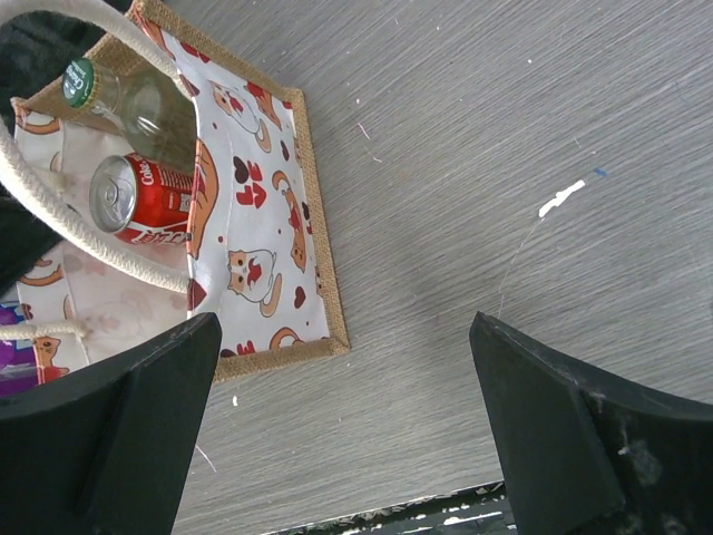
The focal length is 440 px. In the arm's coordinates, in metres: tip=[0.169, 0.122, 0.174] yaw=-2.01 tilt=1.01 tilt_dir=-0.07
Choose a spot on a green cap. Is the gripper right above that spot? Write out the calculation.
Green cap: pixel (78, 80)
Spot straight below the gripper: (469, 307)
Offset right in the image ≈ -0.158 m
Offset up in the image ≈ 0.120 m
Image right, in the arm's axes = (cos(yaw), sin(yaw)) = (cos(-2.01), sin(-2.01)) = (-0.425, -0.905)
Image up, in the arm's axes = (-sin(yaw), cos(yaw)) = (0.905, -0.425)
Move = offset right * image right + offset up * image up = -0.158 * (-0.425, -0.905) + 0.120 * (0.905, -0.425) = (0.176, 0.092) m
Goal = tip + move = (0.169, 0.122) + (0.176, 0.092) = (0.345, 0.214) m
Length of the move = sqrt(0.176^2 + 0.092^2) = 0.199 m
Lined up (within 0.02 m)? 0.199 >= 0.02, so no
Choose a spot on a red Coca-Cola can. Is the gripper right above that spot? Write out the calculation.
Red Coca-Cola can: pixel (139, 200)
Spot straight below the gripper: (469, 307)
Offset right in the image ≈ -0.186 m
Offset up in the image ≈ 0.069 m
Image right, in the arm's axes = (cos(yaw), sin(yaw)) = (cos(-2.01), sin(-2.01)) = (-0.425, -0.905)
Image up, in the arm's axes = (-sin(yaw), cos(yaw)) = (0.905, -0.425)
Move = offset right * image right + offset up * image up = -0.186 * (-0.425, -0.905) + 0.069 * (0.905, -0.425) = (0.141, 0.139) m
Goal = tip + move = (0.169, 0.122) + (0.141, 0.139) = (0.310, 0.261) m
Length of the move = sqrt(0.141^2 + 0.139^2) = 0.198 m
Lined up (within 0.02 m)? 0.198 >= 0.02, so no
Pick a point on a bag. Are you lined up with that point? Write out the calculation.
Bag: pixel (100, 295)
Spot straight below the gripper: (469, 307)
Offset right in the image ≈ -0.238 m
Offset up in the image ≈ 0.006 m
Image right, in the arm's axes = (cos(yaw), sin(yaw)) = (cos(-2.01), sin(-2.01)) = (-0.425, -0.905)
Image up, in the arm's axes = (-sin(yaw), cos(yaw)) = (0.905, -0.425)
Move = offset right * image right + offset up * image up = -0.238 * (-0.425, -0.905) + 0.006 * (0.905, -0.425) = (0.107, 0.213) m
Goal = tip + move = (0.169, 0.122) + (0.107, 0.213) = (0.276, 0.335) m
Length of the move = sqrt(0.107^2 + 0.213^2) = 0.238 m
Lined up (within 0.02 m)? 0.238 >= 0.02, so no
